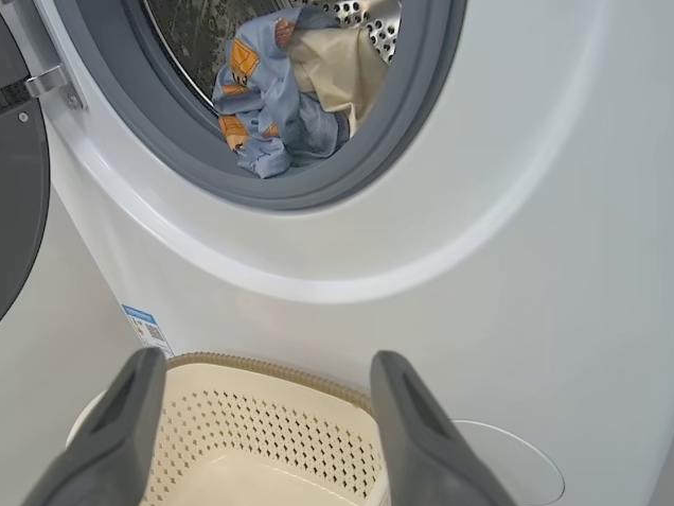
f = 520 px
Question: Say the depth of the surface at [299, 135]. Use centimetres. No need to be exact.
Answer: 42 centimeters

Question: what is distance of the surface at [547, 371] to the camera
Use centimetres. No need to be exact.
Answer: 34 centimeters

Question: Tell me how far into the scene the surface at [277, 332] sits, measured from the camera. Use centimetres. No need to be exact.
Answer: 47 centimeters

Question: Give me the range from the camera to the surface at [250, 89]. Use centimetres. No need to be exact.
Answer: 42 centimeters

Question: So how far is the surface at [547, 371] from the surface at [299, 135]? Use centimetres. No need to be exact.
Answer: 24 centimeters

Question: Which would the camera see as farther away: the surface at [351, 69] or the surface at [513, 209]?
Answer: the surface at [351, 69]

